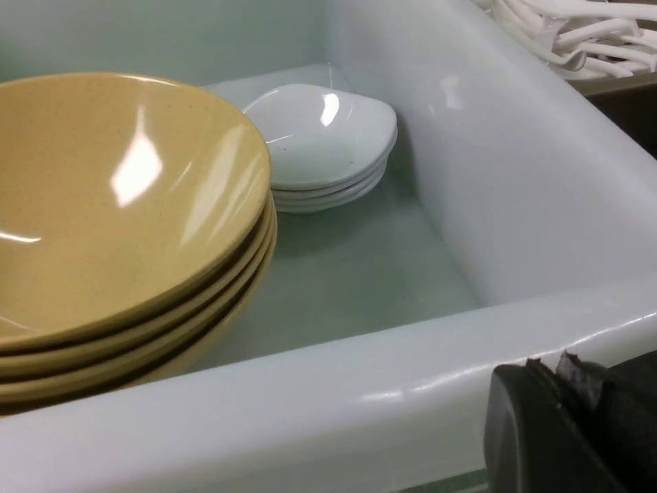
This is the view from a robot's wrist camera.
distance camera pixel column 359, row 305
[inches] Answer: Roughly 15.8 inches from the viewpoint.
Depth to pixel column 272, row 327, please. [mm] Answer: 389 millimetres, roughly.
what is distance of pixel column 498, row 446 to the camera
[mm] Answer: Looks like 108 millimetres.
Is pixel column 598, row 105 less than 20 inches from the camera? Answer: yes
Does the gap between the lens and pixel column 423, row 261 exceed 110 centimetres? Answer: no
